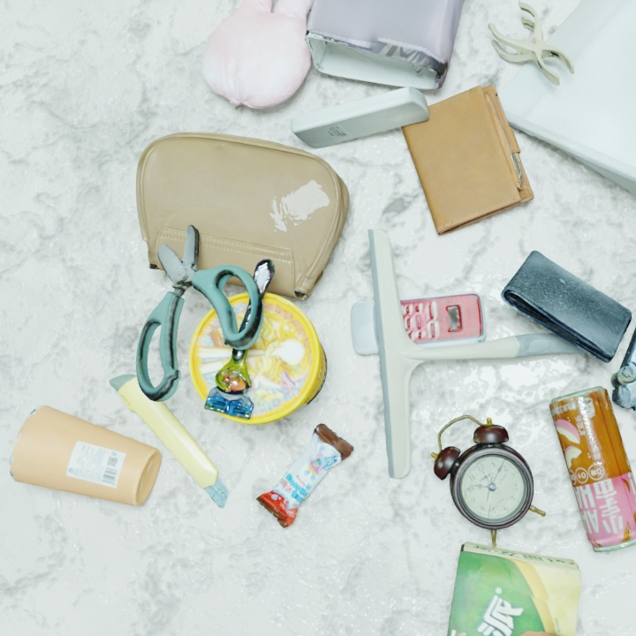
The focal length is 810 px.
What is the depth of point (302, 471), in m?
0.788
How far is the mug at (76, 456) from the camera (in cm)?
79.7
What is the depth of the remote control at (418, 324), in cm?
81.7
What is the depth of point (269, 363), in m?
0.717
